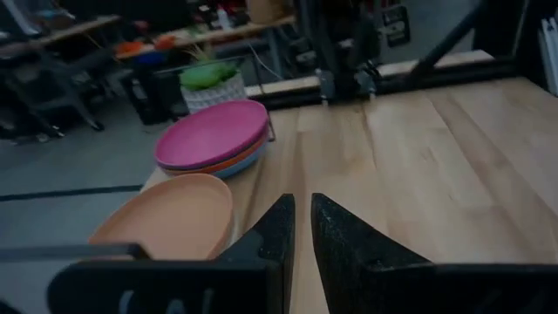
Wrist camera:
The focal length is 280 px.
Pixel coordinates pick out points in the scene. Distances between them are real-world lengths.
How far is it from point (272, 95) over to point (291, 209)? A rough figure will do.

around 68 centimeters

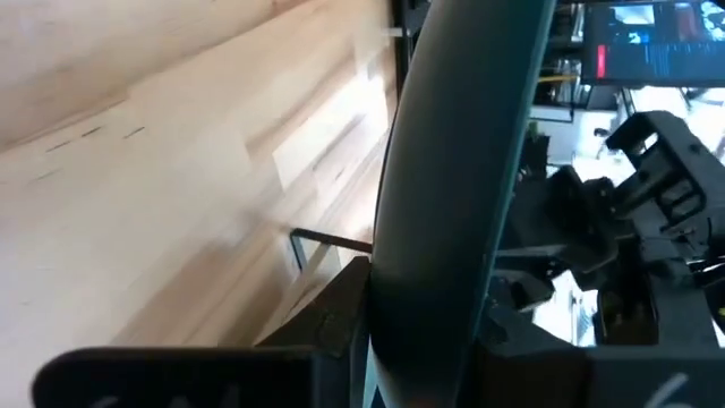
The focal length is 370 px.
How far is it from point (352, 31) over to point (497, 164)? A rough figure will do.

around 40 centimeters

